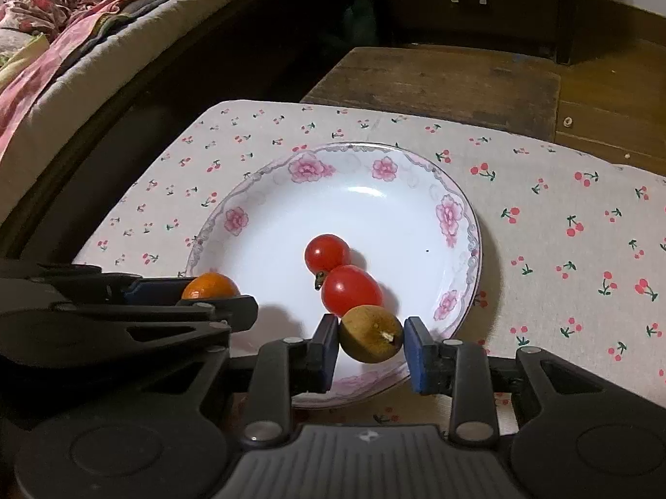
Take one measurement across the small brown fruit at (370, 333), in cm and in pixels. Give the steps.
True span ≈ 2.4 cm
Endpoints: (368, 305), (373, 363)
Span in the image = sqrt((373 - 368)^2 + (363 - 305)^2) = 58 px
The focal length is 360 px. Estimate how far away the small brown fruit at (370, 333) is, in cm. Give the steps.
Depth = focal length * true span / span in the image = 360 * 2.4 / 58 = 14.9 cm
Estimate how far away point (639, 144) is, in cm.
59.7
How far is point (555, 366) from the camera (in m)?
0.08
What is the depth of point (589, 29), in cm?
89.3
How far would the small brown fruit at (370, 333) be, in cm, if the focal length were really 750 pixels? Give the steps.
Depth = focal length * true span / span in the image = 750 * 2.4 / 58 = 31.0 cm
